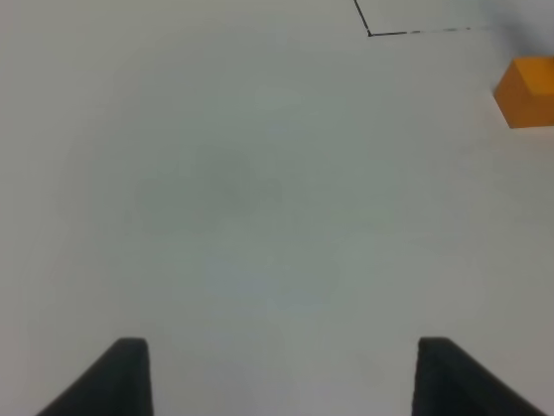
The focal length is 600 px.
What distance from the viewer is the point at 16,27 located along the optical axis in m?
0.507

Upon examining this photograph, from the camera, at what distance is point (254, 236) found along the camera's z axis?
40.7 cm

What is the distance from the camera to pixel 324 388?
1.158 ft

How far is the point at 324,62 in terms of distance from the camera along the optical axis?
509 millimetres

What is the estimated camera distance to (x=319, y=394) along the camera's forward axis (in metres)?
0.351

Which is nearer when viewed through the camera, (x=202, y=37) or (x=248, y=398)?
(x=248, y=398)

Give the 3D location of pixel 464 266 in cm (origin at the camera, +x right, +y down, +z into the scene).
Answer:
(12.4, 3.9, 40.6)

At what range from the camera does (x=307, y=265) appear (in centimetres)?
39.8

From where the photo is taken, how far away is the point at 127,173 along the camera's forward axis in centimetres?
43.0

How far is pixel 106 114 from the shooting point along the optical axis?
1.509 ft

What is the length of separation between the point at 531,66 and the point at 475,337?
0.219m

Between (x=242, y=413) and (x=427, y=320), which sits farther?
(x=427, y=320)

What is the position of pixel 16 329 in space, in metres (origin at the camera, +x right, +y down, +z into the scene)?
(-0.155, 0.072, 0.359)

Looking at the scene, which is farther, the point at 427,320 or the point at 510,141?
the point at 510,141

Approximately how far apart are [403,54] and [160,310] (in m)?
0.304

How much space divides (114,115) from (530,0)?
1.304 feet

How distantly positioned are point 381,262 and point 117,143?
209 mm

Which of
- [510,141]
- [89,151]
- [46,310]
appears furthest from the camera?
[510,141]

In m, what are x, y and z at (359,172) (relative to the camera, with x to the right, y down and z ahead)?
(0.061, -0.026, 0.445)

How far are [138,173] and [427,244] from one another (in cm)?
20.8

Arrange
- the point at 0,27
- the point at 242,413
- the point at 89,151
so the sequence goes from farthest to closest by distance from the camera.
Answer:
the point at 0,27 > the point at 89,151 > the point at 242,413

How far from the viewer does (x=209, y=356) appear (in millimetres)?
358

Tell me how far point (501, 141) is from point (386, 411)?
23.5 cm
